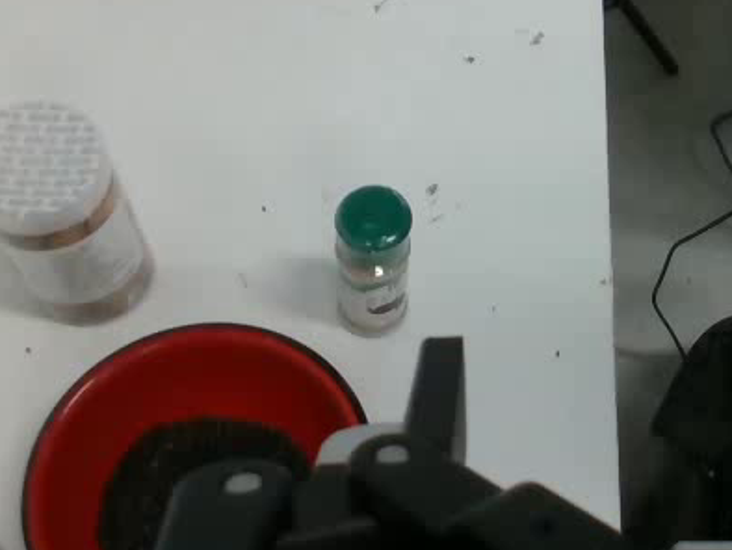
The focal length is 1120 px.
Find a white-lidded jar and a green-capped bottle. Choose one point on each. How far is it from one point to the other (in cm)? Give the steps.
White-lidded jar: pixel (52, 210), depth ≈ 50.3 cm
Green-capped bottle: pixel (376, 261), depth ≈ 54.3 cm
Difference across the image ≈ 13.9 cm
Depth difference = 54.3 − 50.3 = 4.0 cm
Distance = √(difference across the image² + depth difference²) = √(13.9² + 4.0²) = 14.5 cm
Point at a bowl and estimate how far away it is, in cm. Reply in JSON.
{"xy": [75, 422], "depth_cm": 52.3}
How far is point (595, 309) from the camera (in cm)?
63.9
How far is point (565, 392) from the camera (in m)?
0.614
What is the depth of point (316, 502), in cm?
13.4
